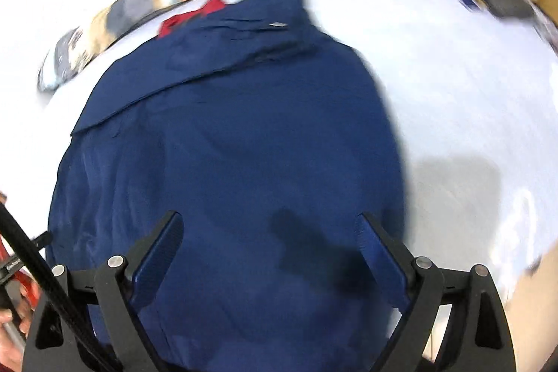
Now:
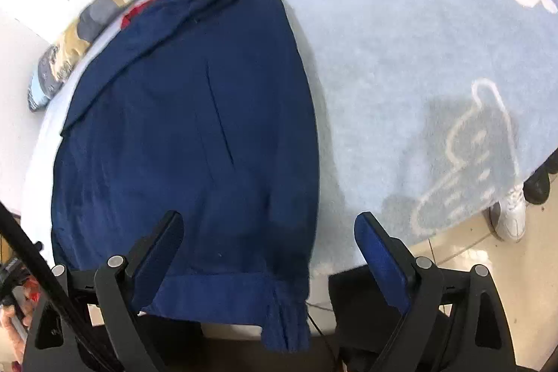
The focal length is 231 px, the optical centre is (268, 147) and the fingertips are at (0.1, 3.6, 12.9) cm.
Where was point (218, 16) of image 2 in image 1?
[294, 62]
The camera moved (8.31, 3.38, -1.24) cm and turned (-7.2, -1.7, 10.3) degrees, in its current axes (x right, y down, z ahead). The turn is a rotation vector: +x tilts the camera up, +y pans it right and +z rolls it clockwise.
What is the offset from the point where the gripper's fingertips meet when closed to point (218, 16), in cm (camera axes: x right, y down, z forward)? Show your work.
Same point in image 1: (294, 62)
Lens distortion: too large to triangulate
Estimated depth ≈ 26.1 cm
Right of the camera ≈ -6.5 cm
Down from the camera ≈ -17.2 cm
Offset = (right, down, depth) − fingertips = (-6.5, -17.2, 26.1) − (0.1, 3.6, 12.9) = (-6.6, -20.8, 13.2) cm
If I closed now, would that point be between the fingertips? no
